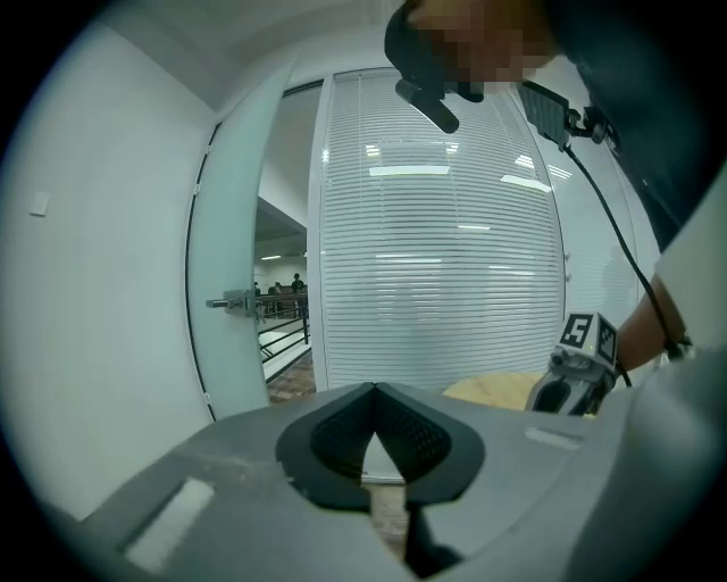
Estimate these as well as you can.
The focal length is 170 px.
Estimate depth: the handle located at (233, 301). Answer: 40.2 cm.
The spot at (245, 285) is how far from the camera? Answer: 40.2 cm.
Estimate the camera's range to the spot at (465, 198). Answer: 58.0 cm.
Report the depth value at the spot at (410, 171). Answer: 59.7 cm.
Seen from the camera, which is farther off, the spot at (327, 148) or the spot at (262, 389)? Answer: The spot at (327, 148).
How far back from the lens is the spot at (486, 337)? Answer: 59.3 cm.
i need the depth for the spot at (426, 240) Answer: 60.7 cm.
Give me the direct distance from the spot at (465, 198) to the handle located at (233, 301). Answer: 87.8 cm.
